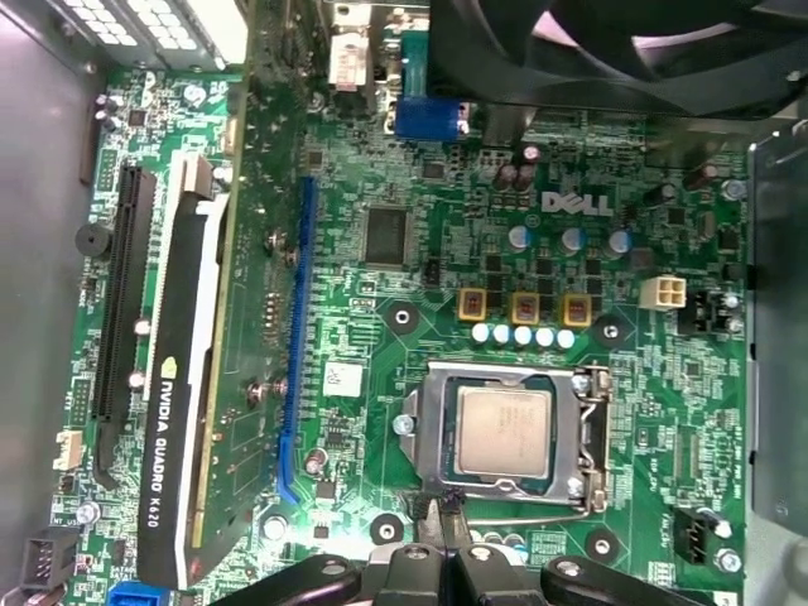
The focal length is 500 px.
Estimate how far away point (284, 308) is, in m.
0.16
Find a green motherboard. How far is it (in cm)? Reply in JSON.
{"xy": [417, 164], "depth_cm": 18.6}
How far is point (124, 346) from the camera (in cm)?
17.2
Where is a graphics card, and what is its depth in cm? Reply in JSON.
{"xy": [190, 379], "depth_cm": 10.9}
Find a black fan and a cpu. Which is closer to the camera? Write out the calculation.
Black fan: at (631, 52), depth ≈ 12.3 cm
Cpu: at (504, 431), depth ≈ 17.2 cm
Compare the depths: 12.3 < 17.2
Answer: black fan
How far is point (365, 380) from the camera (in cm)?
17.9
